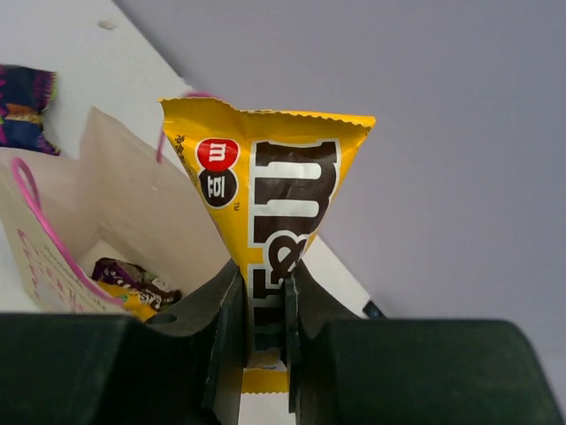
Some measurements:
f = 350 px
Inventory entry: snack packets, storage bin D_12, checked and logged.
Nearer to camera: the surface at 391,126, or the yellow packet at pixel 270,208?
Should be the yellow packet at pixel 270,208.
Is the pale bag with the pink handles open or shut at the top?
It is open at the top.
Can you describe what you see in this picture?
My dark gripper is holding a yellow m&m packet above a white surface, with a pale bag with pink handles and a purple packet nearby.
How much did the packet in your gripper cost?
I can't tell from the photo.
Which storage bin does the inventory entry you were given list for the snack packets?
The entry lists storage bin D_12.
